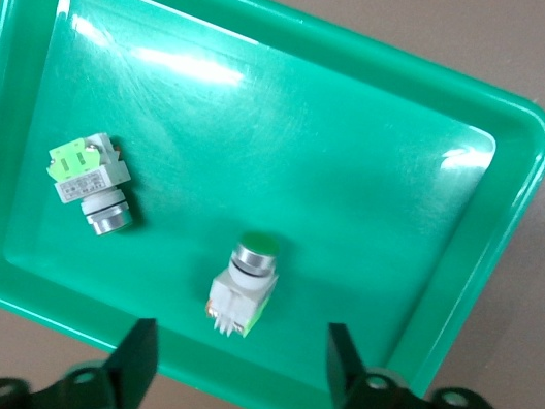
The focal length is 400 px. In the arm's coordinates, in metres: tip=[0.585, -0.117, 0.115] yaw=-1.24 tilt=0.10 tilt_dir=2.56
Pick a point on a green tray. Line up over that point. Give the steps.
Green tray: pixel (392, 169)
Where the gripper would land: (261, 282)
Gap right in the image ≈ 0.085 m
Gap up in the image ≈ 0.066 m
Image right, in the arm's axes = (cos(yaw), sin(yaw)) = (cos(-1.24), sin(-1.24)) = (0.325, -0.946)
Image up, in the arm's axes = (-sin(yaw), cos(yaw)) = (0.946, 0.325)
Move = gap right · image right + gap up · image up = 0.085 · (0.325, -0.946) + 0.066 · (0.946, 0.325) = (0.090, -0.059) m
New position = tip + move = (0.585, -0.117) + (0.090, -0.059) = (0.675, -0.176) m
Distance to move = √(0.090² + (-0.059)²) = 0.108 m
Lined up to begin with (within 0.02 m)? 0.108 ≥ 0.02, so no
